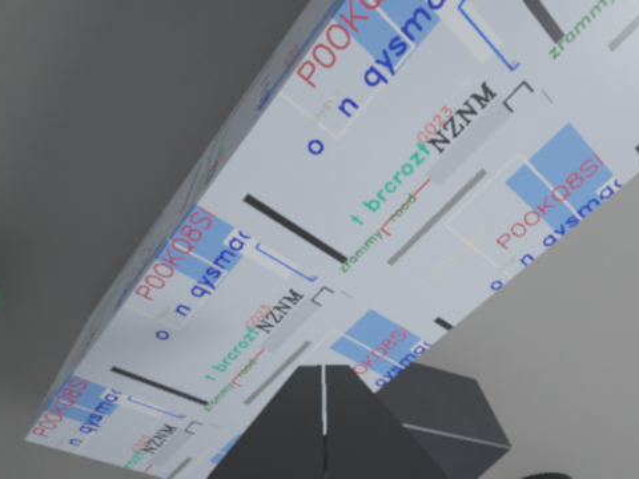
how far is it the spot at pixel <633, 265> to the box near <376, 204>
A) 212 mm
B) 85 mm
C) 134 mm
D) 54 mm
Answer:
A
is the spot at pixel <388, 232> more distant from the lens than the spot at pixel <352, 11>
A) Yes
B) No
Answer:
A
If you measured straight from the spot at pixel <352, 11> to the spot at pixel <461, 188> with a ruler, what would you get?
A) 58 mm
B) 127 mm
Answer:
A
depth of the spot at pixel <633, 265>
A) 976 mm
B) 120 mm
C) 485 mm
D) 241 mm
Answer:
D
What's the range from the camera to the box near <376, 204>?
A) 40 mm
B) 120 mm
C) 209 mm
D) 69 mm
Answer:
B
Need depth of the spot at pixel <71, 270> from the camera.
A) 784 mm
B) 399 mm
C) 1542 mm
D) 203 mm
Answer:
D
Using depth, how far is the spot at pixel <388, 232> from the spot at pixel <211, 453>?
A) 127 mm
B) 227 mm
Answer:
A
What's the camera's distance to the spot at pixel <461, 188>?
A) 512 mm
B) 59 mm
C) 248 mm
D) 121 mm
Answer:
D
